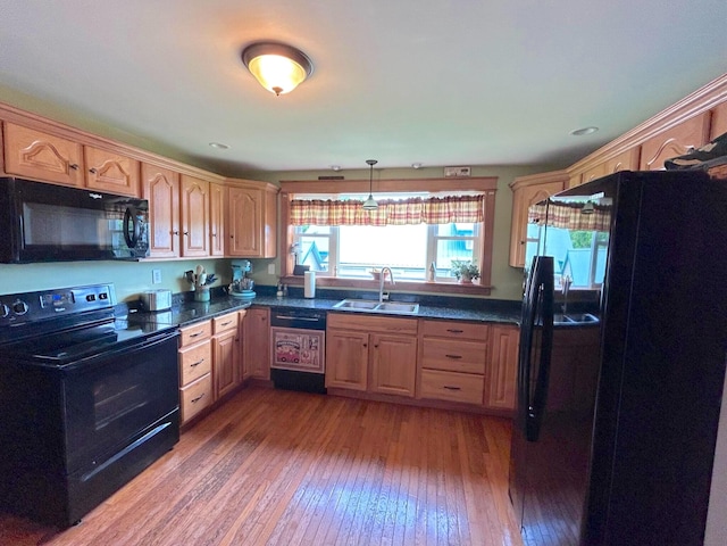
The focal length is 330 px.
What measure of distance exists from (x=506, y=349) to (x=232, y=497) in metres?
2.21

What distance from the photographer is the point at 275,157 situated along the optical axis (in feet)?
10.0

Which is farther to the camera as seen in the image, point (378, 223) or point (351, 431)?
point (378, 223)

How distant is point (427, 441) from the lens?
2.47 metres

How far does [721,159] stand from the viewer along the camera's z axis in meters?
0.83

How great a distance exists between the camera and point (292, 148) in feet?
8.95

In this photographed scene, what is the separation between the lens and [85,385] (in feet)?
5.48

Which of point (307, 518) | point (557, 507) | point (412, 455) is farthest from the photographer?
point (412, 455)

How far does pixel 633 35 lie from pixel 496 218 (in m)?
2.08

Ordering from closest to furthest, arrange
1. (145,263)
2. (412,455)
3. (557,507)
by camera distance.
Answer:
(557,507) < (412,455) < (145,263)

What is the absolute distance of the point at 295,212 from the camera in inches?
144

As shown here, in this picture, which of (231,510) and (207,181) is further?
(207,181)

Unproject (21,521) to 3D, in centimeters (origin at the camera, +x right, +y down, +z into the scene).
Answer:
(-172, 125, 166)

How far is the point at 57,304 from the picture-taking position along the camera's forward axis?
6.62 ft

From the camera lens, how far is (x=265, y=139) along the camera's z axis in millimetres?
2516

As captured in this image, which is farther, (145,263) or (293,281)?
(293,281)

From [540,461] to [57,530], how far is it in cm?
228

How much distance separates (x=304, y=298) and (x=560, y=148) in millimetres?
2701

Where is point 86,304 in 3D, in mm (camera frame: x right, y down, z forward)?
(-1830, 207, 2184)

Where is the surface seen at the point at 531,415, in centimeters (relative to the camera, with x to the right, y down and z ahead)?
(66, 56, 129)

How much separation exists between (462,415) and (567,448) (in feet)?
6.37

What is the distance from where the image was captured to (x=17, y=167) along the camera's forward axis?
165 centimetres

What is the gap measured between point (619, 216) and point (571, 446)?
0.71 metres
